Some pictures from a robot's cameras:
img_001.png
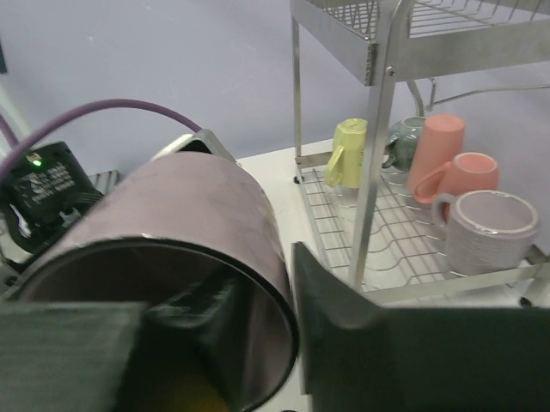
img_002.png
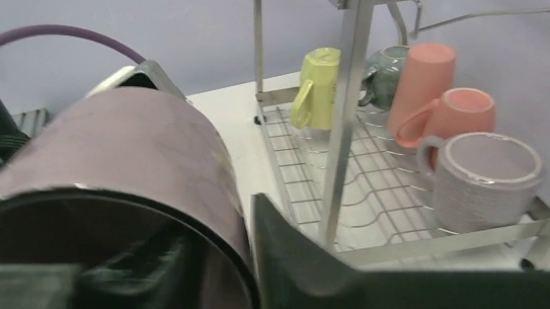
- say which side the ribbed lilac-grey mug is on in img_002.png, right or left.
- right
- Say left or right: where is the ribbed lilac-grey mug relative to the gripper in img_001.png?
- right
